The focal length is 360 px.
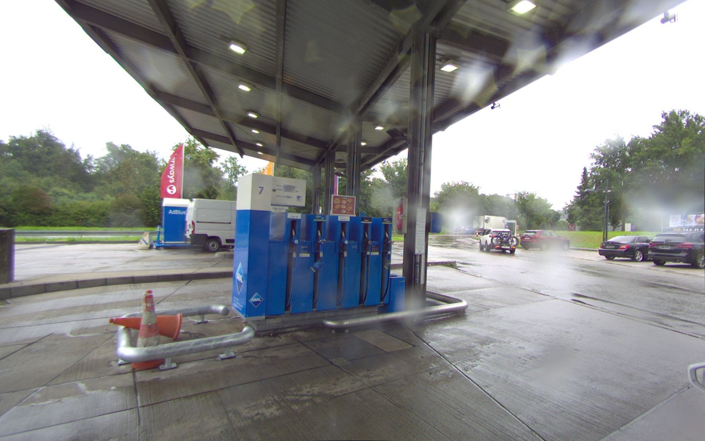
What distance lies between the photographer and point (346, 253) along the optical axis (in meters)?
5.40

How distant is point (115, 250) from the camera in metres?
15.5

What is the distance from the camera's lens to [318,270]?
16.6 feet

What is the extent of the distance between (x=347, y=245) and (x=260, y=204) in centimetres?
142

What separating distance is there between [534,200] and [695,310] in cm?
7736

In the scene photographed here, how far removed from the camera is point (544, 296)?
7.47 m

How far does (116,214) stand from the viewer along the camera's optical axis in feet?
124

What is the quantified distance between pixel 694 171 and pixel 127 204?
63769 millimetres

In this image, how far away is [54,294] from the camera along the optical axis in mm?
6731

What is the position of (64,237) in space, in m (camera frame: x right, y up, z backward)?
(-16.79, -0.77, -20.90)

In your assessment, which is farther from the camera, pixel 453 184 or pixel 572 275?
pixel 453 184

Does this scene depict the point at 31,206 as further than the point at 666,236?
Yes

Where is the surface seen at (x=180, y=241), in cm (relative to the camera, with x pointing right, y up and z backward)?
(-904, -92, -1865)

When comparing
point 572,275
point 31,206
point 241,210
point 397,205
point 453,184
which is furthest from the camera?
point 453,184

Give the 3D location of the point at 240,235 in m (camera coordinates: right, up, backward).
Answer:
(-1.49, -0.16, -4.69)

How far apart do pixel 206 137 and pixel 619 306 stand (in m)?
22.2

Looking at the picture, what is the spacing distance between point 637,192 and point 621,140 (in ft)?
23.2

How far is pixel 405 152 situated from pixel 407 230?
1.32m

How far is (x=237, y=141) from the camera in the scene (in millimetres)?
20860

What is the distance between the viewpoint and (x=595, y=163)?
1987 inches

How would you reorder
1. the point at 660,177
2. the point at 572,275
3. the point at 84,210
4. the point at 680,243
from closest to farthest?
the point at 572,275, the point at 680,243, the point at 84,210, the point at 660,177

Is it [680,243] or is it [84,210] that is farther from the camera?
[84,210]

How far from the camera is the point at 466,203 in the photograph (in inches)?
3076
